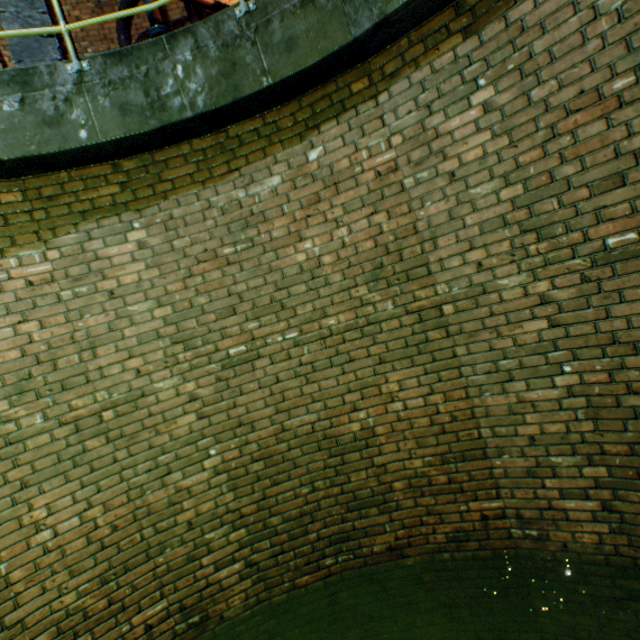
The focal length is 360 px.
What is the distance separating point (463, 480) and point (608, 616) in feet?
4.72

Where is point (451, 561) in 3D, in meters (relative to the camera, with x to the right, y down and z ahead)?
(1.22, 2.21, 3.34)

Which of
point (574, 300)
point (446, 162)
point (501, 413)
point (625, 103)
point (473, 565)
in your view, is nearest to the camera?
point (625, 103)

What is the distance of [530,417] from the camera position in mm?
2834

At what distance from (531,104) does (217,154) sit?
257cm

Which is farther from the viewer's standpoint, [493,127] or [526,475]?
[526,475]

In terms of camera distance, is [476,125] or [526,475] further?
[526,475]

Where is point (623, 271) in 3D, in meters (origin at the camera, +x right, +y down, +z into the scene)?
(2.00, -0.32, 2.28)

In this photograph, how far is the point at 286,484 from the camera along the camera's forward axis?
3.48 metres

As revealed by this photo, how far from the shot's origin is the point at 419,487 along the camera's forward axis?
3.32 m

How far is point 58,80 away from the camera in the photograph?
114 inches

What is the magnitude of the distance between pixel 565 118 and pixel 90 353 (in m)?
4.07

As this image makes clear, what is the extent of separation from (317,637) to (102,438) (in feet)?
9.07

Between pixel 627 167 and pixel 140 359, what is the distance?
3928 millimetres

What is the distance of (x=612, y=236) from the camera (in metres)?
2.27

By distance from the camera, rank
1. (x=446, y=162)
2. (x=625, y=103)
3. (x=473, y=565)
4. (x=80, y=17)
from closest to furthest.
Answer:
(x=625, y=103) < (x=446, y=162) < (x=473, y=565) < (x=80, y=17)

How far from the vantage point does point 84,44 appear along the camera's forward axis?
238 inches

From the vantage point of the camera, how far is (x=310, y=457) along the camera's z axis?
3.48 meters

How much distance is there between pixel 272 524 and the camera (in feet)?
11.5

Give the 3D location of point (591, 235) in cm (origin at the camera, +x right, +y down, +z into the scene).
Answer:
(183, -57, 234)

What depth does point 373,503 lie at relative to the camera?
3432mm

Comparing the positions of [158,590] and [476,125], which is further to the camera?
[158,590]

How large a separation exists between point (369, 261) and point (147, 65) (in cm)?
244
